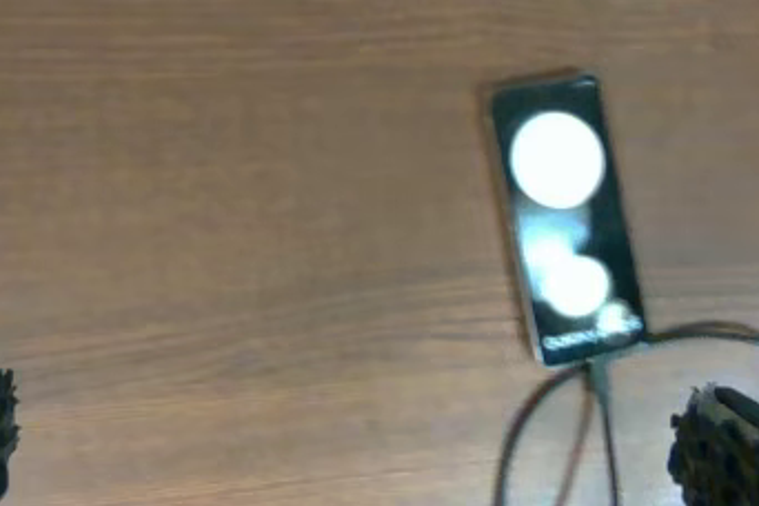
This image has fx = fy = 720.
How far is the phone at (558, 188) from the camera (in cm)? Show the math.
Real size ≈ 16.5 cm
Edge pixels: (537, 78), (591, 355)
Size in pixels = sqrt((591 - 537)^2 + (355 - 78)^2) = 282 px
Distance = focal length * real size / size in pixels = 720 * 16.5 / 282 = 42.1 cm
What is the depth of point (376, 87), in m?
0.42
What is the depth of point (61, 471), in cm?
38.2
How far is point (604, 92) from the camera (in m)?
0.44
